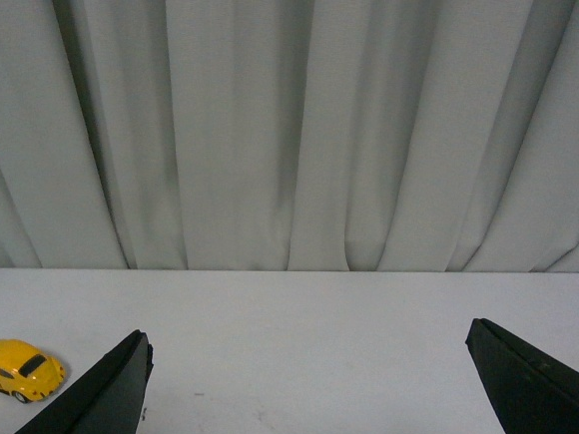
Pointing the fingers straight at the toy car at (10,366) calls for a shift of 242 mm to the left and 215 mm down.
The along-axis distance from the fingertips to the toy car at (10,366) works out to 185 mm.
